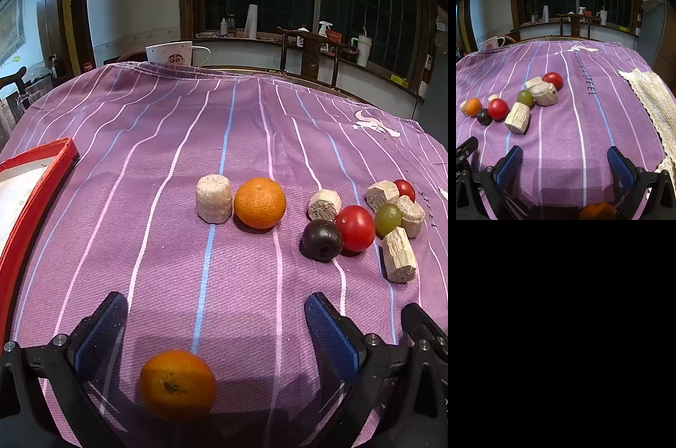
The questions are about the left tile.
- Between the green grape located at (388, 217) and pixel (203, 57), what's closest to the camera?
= green grape located at (388, 217)
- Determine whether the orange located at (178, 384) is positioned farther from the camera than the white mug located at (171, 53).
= no
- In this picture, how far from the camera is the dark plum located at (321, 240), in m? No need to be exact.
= 0.12
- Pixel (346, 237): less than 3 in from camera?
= no
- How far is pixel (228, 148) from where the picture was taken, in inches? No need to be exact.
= 8
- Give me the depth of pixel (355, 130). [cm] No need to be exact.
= 25
